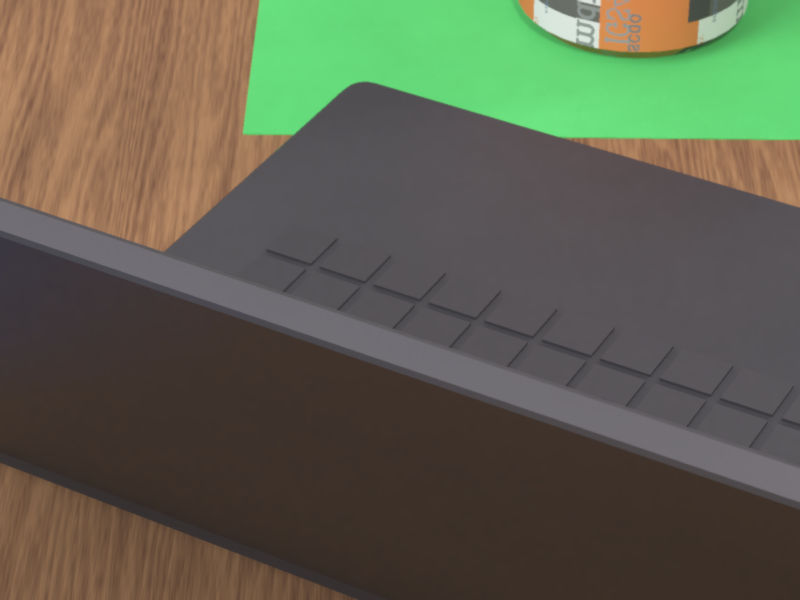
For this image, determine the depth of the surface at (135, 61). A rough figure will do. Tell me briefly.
Depth: 95 cm.
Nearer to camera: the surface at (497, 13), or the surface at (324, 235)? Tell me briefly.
Going with the surface at (324, 235).
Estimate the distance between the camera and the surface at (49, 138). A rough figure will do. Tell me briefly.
Its depth is about 91 cm.
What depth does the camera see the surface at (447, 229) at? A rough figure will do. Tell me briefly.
The surface at (447, 229) sits about 84 cm away.
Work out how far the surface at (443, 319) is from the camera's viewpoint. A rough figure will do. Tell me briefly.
I'd estimate 80 cm.
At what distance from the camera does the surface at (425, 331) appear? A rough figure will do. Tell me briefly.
I'd say 80 cm.
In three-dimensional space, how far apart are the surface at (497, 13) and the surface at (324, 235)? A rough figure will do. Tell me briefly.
Around 17 cm, point to point.
